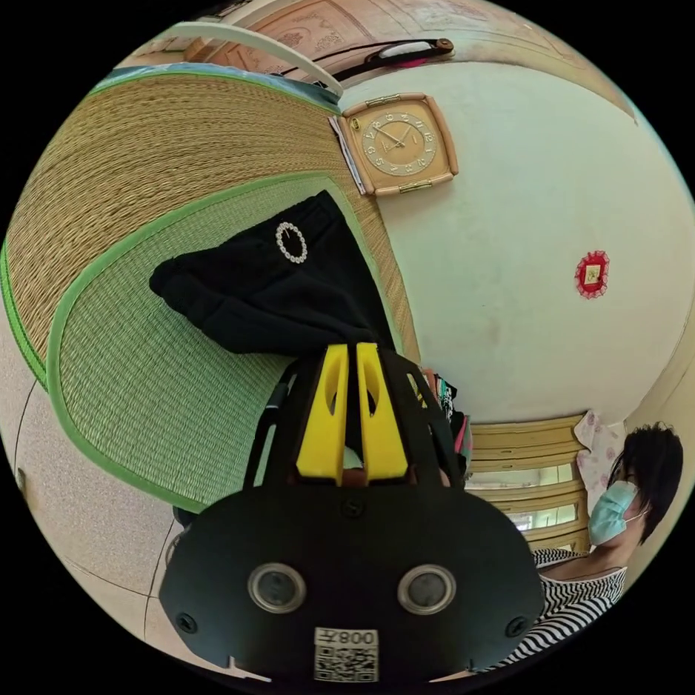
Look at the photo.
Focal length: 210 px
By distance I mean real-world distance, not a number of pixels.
pixel (476, 268) ↔ pixel (408, 189) distance	574 millimeters
depth order pixel (408, 189) vs pixel (530, 321) - farther	Pixel (530, 321)
pixel (383, 201) distance from lens	909 millimeters
distance from camera to pixel (446, 227)	895 millimeters
viewer distance to pixel (476, 268)	987 millimeters
